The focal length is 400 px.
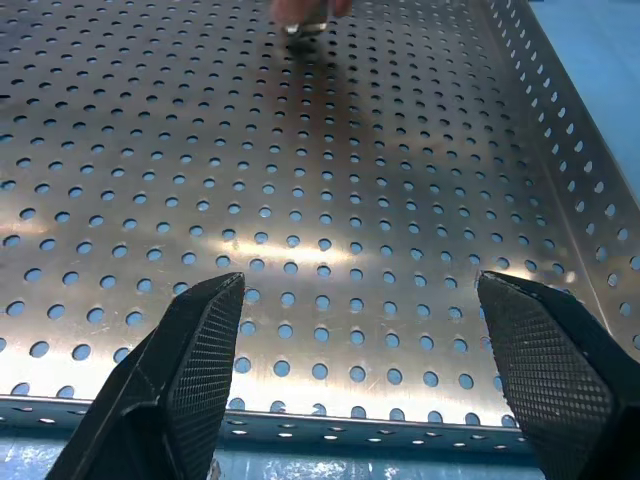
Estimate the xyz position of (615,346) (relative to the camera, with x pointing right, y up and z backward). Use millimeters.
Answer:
(51, -18, -66)

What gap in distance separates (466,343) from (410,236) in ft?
0.199

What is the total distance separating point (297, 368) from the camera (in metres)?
0.162

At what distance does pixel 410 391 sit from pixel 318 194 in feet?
0.357

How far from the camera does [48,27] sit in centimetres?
27.3

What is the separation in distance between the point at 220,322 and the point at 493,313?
2.56 inches

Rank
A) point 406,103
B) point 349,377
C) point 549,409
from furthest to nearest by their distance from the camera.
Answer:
point 406,103 > point 349,377 > point 549,409

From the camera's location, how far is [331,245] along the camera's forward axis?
19.8 cm

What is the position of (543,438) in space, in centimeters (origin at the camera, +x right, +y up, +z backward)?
(4.3, -3.8, -7.4)

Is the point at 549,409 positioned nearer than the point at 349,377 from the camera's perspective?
Yes

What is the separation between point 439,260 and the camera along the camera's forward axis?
0.204 m

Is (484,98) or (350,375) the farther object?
(484,98)

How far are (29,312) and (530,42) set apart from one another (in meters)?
0.362

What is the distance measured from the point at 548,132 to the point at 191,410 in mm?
287

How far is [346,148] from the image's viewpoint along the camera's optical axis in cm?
24.0

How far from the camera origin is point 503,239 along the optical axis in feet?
0.724

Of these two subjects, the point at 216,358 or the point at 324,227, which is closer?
the point at 216,358

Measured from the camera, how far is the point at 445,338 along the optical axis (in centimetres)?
17.8

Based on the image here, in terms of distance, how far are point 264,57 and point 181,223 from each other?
0.523 feet

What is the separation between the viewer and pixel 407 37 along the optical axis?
0.331 m

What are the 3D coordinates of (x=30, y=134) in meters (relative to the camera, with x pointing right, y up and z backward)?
(-0.157, 0.058, -0.214)

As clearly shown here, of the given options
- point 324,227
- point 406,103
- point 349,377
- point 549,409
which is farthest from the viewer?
point 406,103

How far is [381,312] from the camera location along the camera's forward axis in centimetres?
18.1
